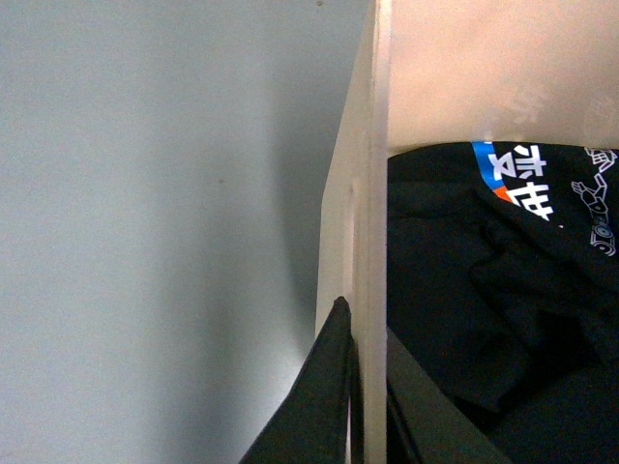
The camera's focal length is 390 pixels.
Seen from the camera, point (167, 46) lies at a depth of 40.2 centimetres.
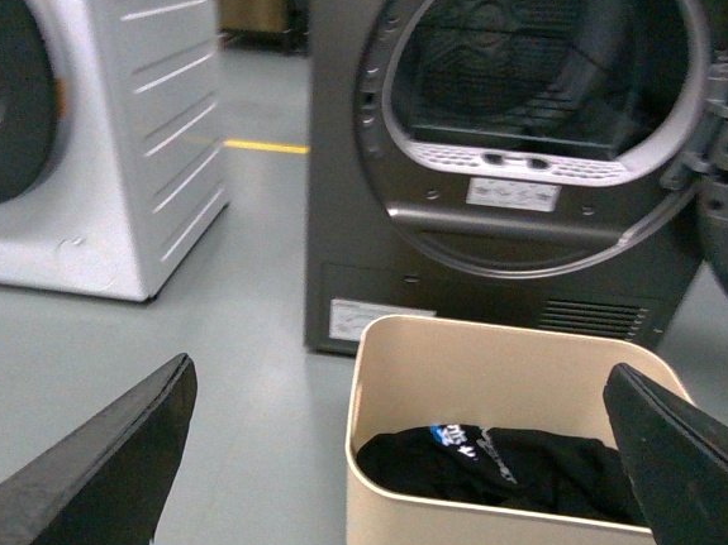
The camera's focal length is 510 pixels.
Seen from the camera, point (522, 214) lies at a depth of 76.0 centimetres.
